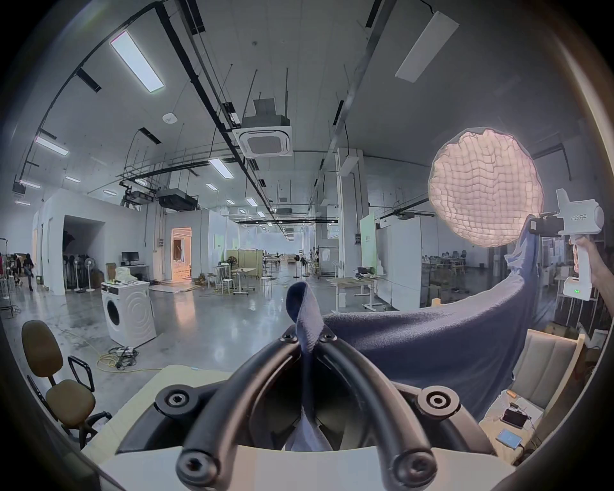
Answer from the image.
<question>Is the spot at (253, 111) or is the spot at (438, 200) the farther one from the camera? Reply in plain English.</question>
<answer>When the spot at (253, 111) and the spot at (438, 200) are compared by camera distance, the farther is the spot at (253, 111).</answer>
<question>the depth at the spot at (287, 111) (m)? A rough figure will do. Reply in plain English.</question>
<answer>Measured from the camera, the spot at (287, 111) is 4.2 metres away.</answer>
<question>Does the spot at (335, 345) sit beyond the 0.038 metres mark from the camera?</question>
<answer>yes</answer>
